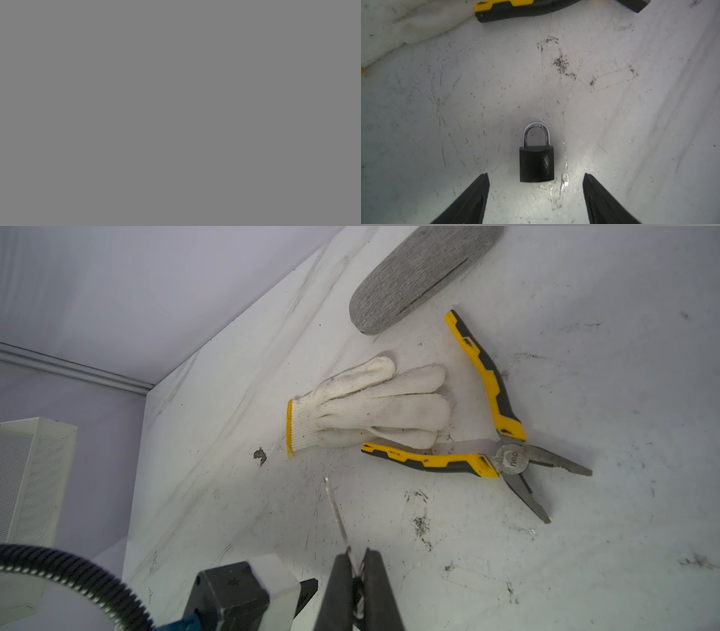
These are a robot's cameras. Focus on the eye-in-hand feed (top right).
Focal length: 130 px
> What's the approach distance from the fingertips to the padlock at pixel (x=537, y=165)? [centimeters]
Roughly 1.9 centimeters.
